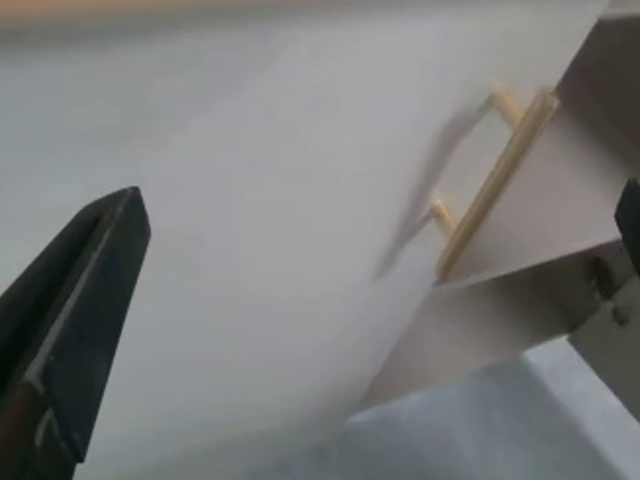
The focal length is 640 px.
shallower of the brass handle at x=492, y=183 and point x=472, y=314: The brass handle at x=492, y=183.
point x=396, y=181 depth (from camera): 12 inches.
sensor-to-point x=249, y=441 distance: 24 inches.
point x=249, y=441 → the brass handle at x=492, y=183 length: 15 inches.
d(point x=597, y=167, point x=609, y=320): 9 inches.
point x=597, y=167 observed depth: 25 inches.
